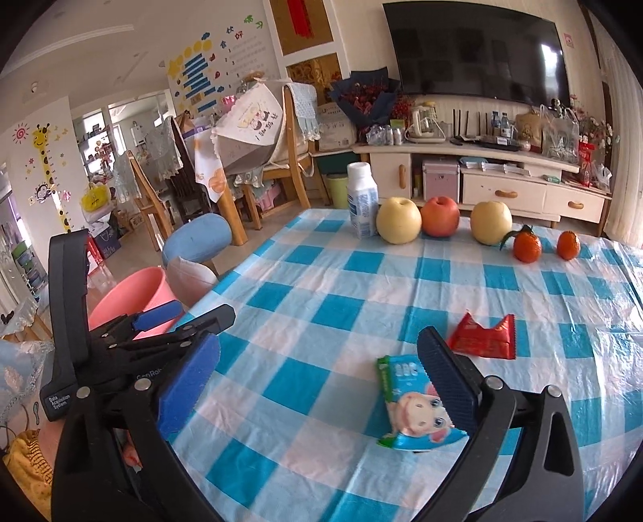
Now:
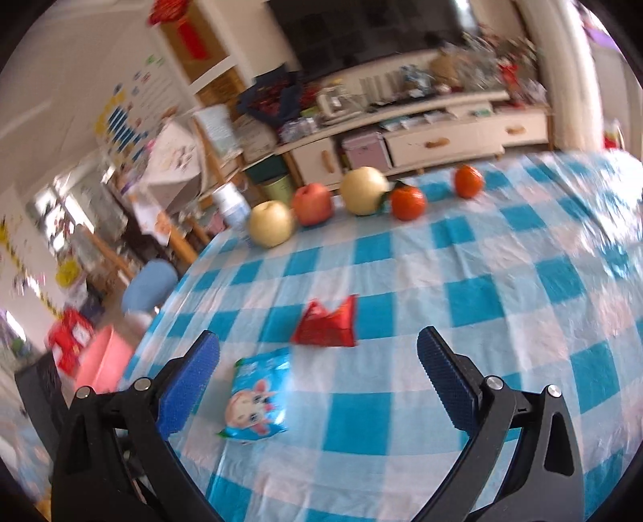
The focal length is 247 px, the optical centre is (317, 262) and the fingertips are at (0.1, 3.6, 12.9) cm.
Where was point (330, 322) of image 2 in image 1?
[495, 334]
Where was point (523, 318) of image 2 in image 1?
[602, 361]
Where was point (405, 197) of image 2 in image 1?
[530, 241]
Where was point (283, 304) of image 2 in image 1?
[424, 307]
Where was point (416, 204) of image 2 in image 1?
[536, 250]
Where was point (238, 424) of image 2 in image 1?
[412, 431]
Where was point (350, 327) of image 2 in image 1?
[513, 343]
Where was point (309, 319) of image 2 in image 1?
[467, 328]
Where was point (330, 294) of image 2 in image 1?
[472, 309]
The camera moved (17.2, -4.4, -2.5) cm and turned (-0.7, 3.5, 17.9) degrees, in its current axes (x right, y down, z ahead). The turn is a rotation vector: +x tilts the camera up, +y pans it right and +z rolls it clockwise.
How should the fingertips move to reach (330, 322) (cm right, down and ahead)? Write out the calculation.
Same point in image 1: (495, 334)
Lens distortion: too large to triangulate
Depth by eye ~ 23.3 cm
Right of the camera = (x - centre x) * depth / focal length = (330 - 317) * 23.3 / 247 = 1.2 cm
Down from the camera = (y - centre y) * depth / focal length = (322 - 262) * 23.3 / 247 = 5.7 cm
From the fingertips = (right, down, depth) - fingertips = (1.2, 5.7, 23.3) - (0.1, 3.6, 12.9) = (1.1, 2.1, 10.4) cm
Is that point where the fingertips would close? no
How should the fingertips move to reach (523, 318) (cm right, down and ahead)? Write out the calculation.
Same point in image 1: (602, 361)
Lens distortion: too large to triangulate
Depth by eye ~ 16.5 cm
Right of the camera ~ 19.1 cm
Down from the camera ~ 5.2 cm
From the fingertips = (right, down, depth) - fingertips = (19.1, 5.2, 16.5) - (0.1, 3.6, 12.9) = (19.0, 1.6, 3.6) cm
Is that point where the fingertips would close? no
